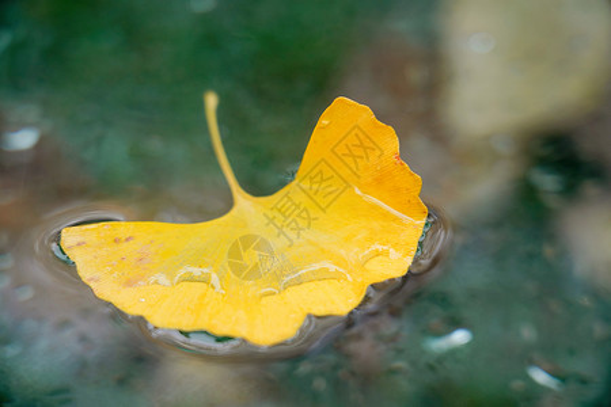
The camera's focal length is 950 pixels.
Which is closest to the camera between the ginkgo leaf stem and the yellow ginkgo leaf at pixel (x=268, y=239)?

the yellow ginkgo leaf

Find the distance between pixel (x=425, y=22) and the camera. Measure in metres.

around 0.222 meters

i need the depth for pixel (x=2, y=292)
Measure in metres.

around 0.168 meters

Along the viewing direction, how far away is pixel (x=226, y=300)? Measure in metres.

around 0.154 meters

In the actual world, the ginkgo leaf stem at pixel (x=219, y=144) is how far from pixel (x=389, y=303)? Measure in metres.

around 0.055 meters

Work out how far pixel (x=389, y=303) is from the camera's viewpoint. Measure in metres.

around 0.160 meters

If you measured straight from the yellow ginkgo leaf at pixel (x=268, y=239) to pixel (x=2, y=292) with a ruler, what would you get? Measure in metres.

around 0.048 meters

